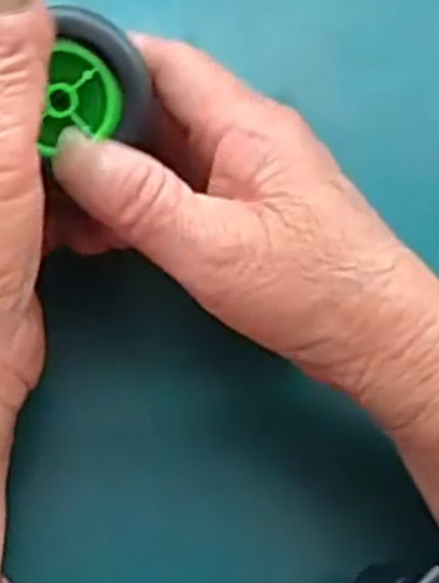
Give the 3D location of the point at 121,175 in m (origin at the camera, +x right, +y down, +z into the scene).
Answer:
(-0.026, -0.031, 0.226)

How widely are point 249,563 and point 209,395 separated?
5.4 cm

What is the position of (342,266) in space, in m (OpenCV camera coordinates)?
(0.030, -0.006, 0.221)

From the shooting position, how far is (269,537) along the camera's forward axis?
27.7 centimetres

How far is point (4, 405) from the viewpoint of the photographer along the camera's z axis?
8.92 inches

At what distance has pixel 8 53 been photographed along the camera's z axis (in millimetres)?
214

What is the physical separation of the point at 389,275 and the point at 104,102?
90 mm

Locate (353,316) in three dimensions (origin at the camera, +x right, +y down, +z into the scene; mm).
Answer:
(33, 6, 221)

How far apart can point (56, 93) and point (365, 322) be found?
0.104 metres

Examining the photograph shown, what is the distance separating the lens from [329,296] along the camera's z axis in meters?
0.220

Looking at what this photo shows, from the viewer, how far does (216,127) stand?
9.29 inches

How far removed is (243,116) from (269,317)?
0.055 metres

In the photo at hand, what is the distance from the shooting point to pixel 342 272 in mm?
221

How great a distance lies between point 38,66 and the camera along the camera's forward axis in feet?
0.713

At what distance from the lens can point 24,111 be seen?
216mm

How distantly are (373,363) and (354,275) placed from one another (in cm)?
2.3

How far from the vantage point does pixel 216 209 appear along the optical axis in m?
0.226

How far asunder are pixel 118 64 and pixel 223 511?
14.3 cm
